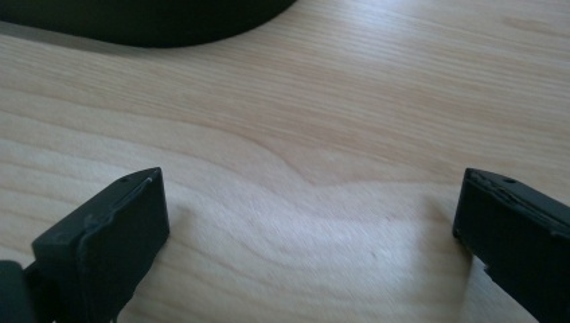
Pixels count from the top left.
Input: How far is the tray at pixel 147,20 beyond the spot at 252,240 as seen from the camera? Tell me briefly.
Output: 2.4 centimetres behind.
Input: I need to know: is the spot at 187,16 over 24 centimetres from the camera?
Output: no
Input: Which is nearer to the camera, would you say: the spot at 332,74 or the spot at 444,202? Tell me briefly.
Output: The spot at 444,202 is closest.
